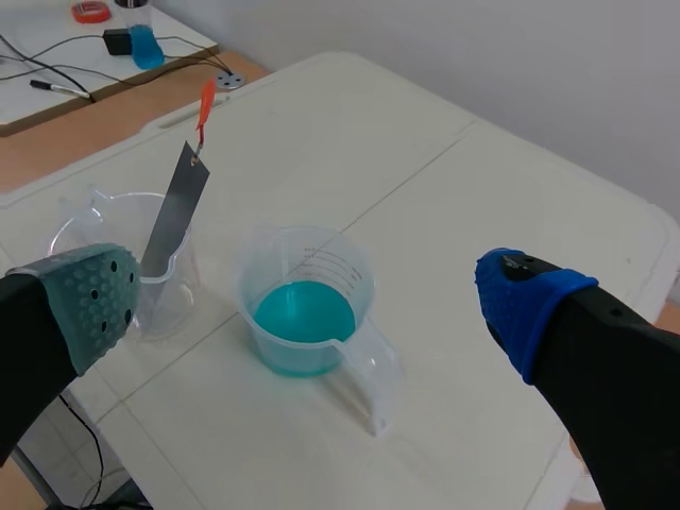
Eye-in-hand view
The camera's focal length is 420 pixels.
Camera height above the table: 31.7 cm
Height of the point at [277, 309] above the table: 2.4 cm
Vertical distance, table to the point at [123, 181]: 0.0 cm
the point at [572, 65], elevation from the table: 5.2 cm
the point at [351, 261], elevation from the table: 7.0 cm
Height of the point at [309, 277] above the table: 3.7 cm
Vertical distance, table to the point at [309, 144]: 0.0 cm
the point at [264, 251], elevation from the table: 7.4 cm
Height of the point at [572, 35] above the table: 8.5 cm
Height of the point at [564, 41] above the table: 7.5 cm
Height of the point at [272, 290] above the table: 3.1 cm
